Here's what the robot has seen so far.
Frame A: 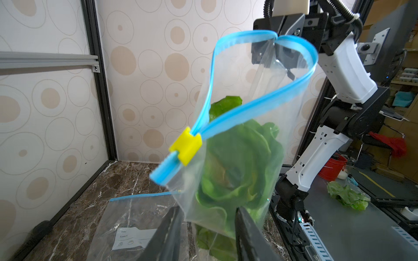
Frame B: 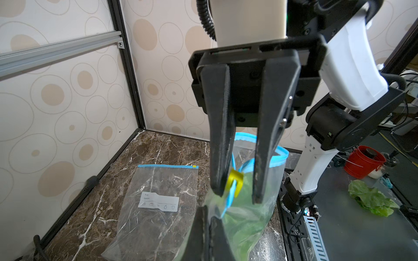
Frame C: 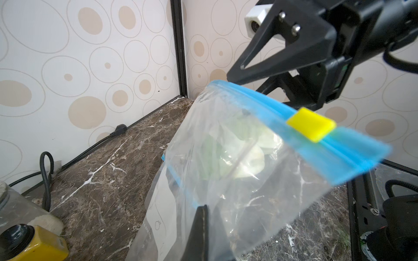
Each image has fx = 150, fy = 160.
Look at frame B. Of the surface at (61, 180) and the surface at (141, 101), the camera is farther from the surface at (141, 101).
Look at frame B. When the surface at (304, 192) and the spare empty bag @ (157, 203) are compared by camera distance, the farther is the spare empty bag @ (157, 203).
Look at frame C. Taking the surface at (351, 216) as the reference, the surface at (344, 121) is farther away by 0.14 m.
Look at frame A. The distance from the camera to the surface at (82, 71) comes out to 0.55 m.
